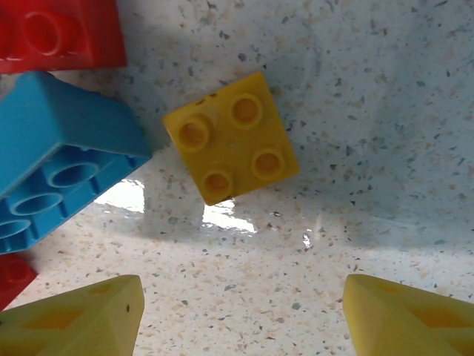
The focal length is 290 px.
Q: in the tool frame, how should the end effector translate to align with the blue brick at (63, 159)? 4.5 cm left, then 4.5 cm up
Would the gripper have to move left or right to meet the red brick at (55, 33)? Left
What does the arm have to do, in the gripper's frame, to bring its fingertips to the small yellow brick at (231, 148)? 0.3 cm left, then 4.3 cm up, then 1.2 cm forward
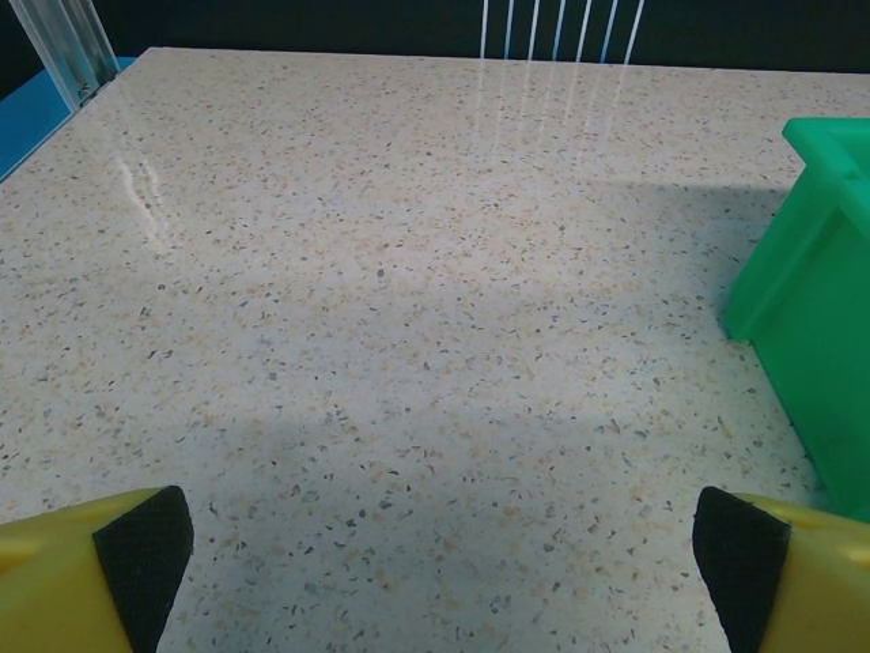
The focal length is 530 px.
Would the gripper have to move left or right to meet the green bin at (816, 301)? Right
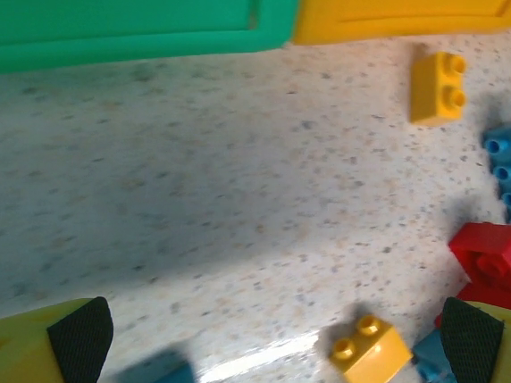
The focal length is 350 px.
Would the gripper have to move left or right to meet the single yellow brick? Right
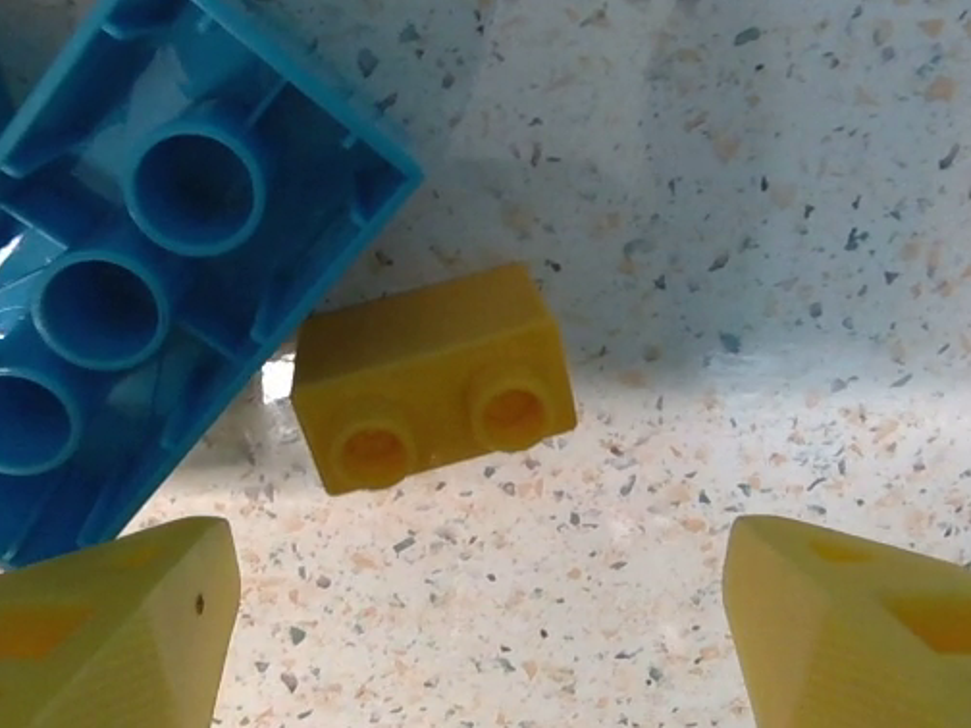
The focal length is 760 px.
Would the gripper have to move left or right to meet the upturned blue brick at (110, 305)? Left
